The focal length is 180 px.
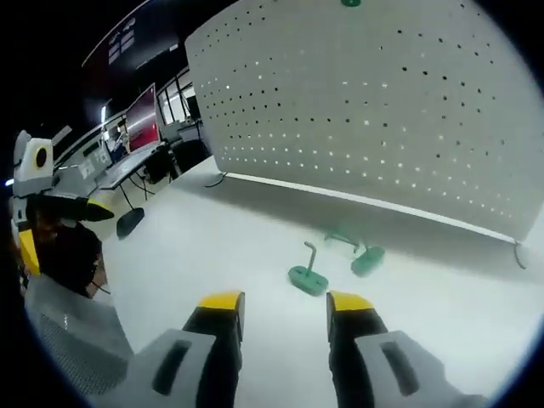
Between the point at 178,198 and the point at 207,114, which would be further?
the point at 178,198

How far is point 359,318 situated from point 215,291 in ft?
0.563

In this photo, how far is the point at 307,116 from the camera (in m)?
0.231

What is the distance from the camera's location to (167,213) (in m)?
0.346

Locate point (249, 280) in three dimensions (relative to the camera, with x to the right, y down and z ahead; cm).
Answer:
(-3.8, 8.3, 19.3)

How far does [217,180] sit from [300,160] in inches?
9.15

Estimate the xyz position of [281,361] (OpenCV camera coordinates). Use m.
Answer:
(-0.001, 0.136, 0.117)

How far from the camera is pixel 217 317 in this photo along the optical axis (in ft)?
0.234

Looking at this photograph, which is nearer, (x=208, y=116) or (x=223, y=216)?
(x=223, y=216)

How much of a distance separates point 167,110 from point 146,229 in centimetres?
627.6

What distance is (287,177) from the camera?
12.79 inches

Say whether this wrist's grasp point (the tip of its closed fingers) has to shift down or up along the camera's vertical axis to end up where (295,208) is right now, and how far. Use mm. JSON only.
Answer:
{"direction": "up", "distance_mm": 55}

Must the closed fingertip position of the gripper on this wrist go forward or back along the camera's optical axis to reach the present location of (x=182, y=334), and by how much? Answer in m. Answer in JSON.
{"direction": "back", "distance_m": 0.077}

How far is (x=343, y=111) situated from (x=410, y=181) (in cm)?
13.1

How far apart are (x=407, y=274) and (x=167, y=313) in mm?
289

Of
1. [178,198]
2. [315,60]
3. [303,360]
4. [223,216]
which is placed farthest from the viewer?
[178,198]

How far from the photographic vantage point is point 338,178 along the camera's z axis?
10.56 inches

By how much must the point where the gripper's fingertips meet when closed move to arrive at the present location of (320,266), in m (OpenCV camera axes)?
(0.032, 0.010, 0.067)

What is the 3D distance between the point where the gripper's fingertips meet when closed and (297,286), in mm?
59

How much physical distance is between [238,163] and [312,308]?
1.055 feet

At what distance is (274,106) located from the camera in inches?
9.71

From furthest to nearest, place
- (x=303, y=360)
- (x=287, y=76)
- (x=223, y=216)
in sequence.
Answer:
(x=223, y=216), (x=287, y=76), (x=303, y=360)

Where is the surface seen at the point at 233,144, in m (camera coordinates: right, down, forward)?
(-0.103, -0.133, 0.349)

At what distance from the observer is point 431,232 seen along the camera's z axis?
0.190 meters

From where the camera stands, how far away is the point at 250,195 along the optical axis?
1.115 feet

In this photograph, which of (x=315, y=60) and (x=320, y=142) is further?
(x=320, y=142)

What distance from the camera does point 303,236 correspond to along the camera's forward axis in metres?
0.236
